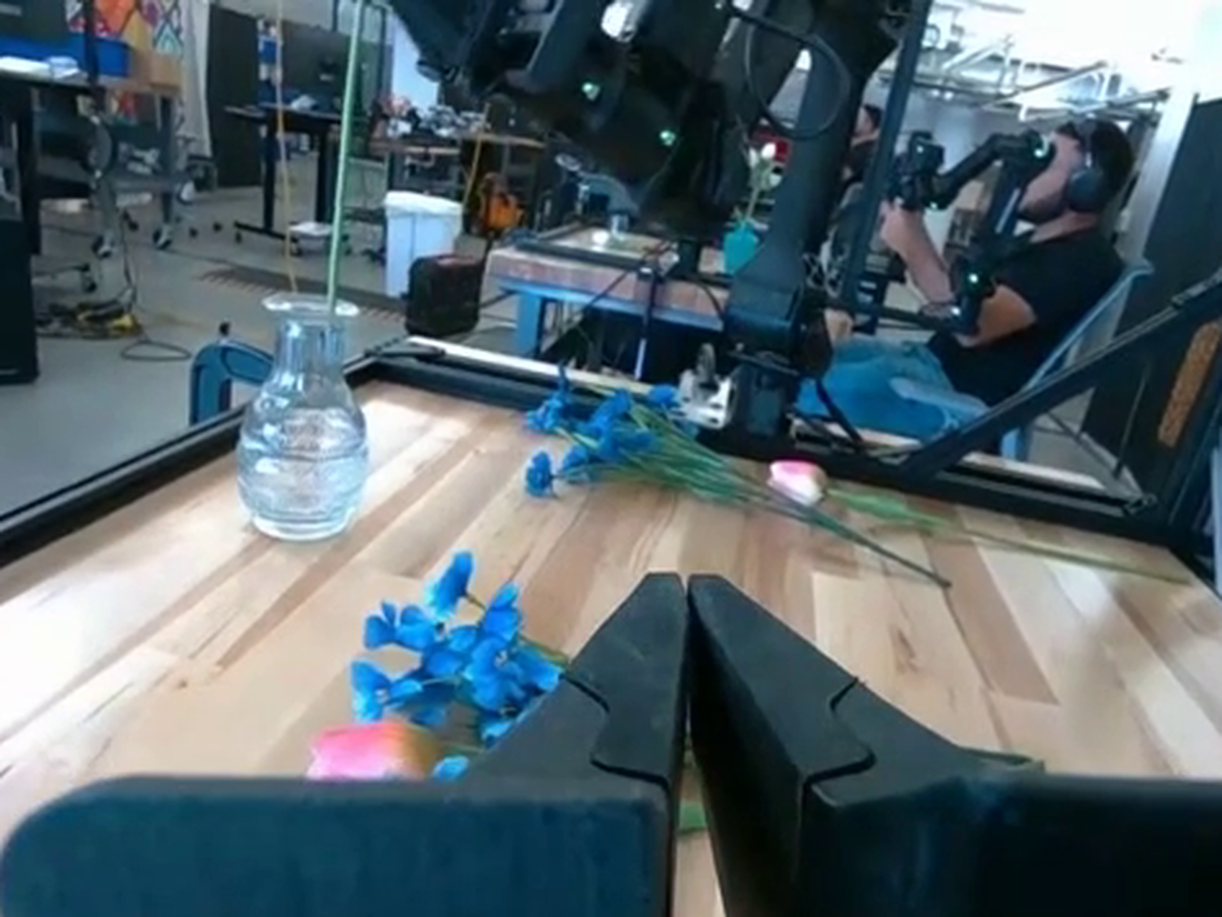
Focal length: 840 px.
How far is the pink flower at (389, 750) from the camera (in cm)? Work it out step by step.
Physical size ≈ 4.5 cm
Edge pixels: (313, 750), (443, 750)
Size in the image = 443 − 313 = 130 px
Depth = focal length × physical size / size in the image = 840 × 4.5 / 130 = 29.1 cm
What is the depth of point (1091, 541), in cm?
69.6
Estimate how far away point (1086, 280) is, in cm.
182.4
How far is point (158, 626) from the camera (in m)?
0.386
